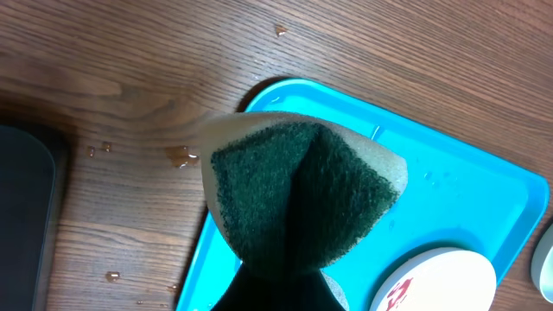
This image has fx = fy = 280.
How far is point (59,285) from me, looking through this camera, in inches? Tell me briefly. Relative to the camera, point (59,285) sits at a depth of 10 in.
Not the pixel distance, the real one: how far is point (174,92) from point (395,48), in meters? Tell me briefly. The direct distance between point (174,92) and point (395,48) works out to 0.20 m.
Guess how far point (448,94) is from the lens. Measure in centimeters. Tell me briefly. The depth of point (448,94) is 29 cm.
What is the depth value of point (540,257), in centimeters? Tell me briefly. Point (540,257) sits 40 cm from the camera.
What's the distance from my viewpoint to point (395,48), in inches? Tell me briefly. Relative to the camera, point (395,48) sits at a depth of 10 in.
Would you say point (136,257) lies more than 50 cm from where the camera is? No
